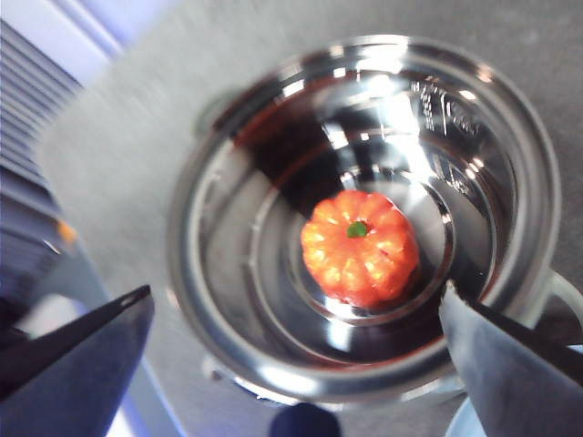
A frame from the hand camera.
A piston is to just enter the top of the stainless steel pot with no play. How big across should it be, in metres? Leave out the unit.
0.21
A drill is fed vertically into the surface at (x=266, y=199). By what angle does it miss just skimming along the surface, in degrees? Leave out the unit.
11
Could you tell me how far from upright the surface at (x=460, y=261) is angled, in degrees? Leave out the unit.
65
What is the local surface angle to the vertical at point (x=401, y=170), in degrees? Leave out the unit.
26
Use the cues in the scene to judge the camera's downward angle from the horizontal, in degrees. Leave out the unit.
58
